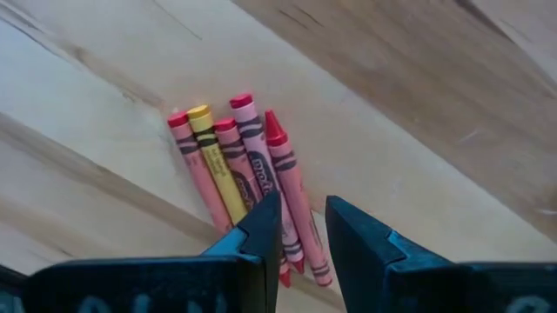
How far away does point (192, 85) sit from the point where this was shot?
Answer:
Point (192, 85) sits about 10.5 centimeters away.
Estimate the camera's range to point (199, 43).
Answer:
Somewhere near 9.9 centimeters.
How far would I have to move to get from point (306, 275) to point (437, 56) in a straight line?
Answer:
Straight line: 11.5 centimeters.
Estimate the distance between the camera and point (306, 275).
Answer:
14.6 centimeters.
I'm trying to figure out how much farther back point (480, 218) is than point (352, 226). Any idea?
Answer:
Point (480, 218) is farther by 4.9 centimeters.
